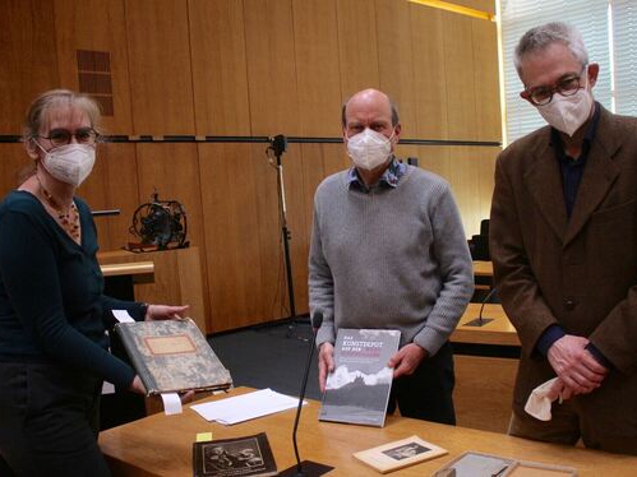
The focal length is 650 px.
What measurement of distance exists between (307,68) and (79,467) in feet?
21.8

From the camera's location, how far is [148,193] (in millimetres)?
6517

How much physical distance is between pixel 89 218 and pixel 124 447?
641 millimetres

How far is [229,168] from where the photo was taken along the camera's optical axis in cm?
705

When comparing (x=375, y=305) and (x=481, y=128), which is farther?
(x=481, y=128)

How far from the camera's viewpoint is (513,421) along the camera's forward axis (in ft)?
5.51

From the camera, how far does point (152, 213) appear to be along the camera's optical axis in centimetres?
448

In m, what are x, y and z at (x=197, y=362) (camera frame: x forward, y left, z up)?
(1.71, 0.31, -0.32)

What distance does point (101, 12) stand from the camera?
20.6 ft

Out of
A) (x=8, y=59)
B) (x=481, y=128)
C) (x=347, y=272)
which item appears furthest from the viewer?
(x=481, y=128)

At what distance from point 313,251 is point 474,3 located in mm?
8936

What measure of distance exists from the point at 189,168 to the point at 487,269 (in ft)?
10.8

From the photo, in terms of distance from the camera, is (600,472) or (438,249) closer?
(600,472)

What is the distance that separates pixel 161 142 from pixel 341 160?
2.31m

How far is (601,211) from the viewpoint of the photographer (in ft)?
4.80

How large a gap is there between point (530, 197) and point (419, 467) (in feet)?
2.32

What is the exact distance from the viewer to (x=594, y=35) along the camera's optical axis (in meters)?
9.32

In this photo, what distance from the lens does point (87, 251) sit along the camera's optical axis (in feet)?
5.62

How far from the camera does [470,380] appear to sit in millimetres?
3244

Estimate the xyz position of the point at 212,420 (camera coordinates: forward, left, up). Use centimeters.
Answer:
(202, 32, -55)

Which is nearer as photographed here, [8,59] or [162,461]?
[162,461]

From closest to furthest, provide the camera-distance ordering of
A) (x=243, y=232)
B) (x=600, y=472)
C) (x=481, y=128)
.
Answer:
(x=600, y=472), (x=243, y=232), (x=481, y=128)

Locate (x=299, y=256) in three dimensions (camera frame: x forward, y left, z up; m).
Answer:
(7.64, 0.22, -0.22)
